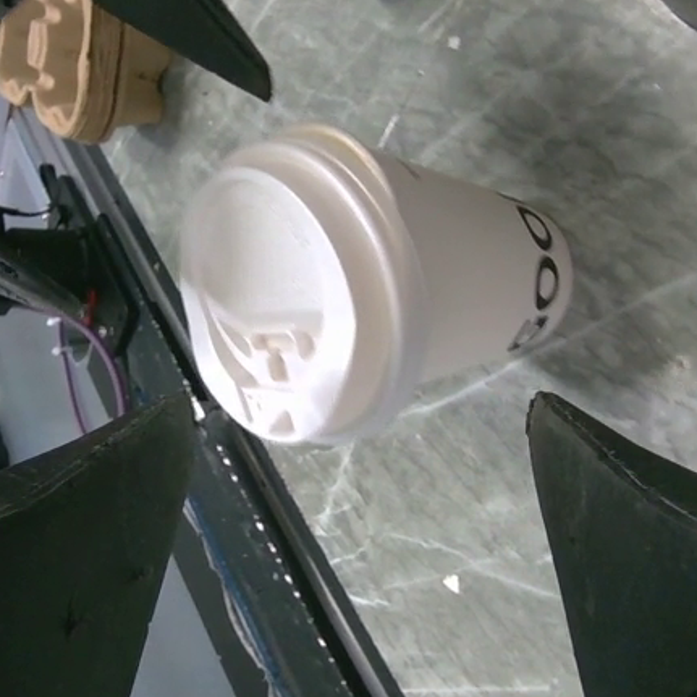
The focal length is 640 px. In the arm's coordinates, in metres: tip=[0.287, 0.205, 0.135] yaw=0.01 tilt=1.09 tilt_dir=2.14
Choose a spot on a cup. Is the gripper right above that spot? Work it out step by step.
Cup: at (351, 274)
Going straight down, the gripper lands at: (609, 370)
Gap right in the image ≈ -0.004 m
Gap up in the image ≈ 0.030 m
Image right, in the arm's axes = (cos(yaw), sin(yaw)) = (cos(0.01), sin(0.01)) = (1.000, 0.010)
Image up, in the arm's axes = (-sin(yaw), cos(yaw)) = (-0.010, 1.000)
Move = gap right · image right + gap up · image up = -0.004 · (1.000, 0.010) + 0.030 · (-0.010, 1.000) = (-0.004, 0.030) m
Goal = tip + move = (0.287, 0.205) + (-0.004, 0.030) = (0.283, 0.235) m
Distance to move = √((-0.004)² + 0.030²) = 0.030 m
Lined up (within 0.02 m)? 0.030 ≥ 0.02, so no
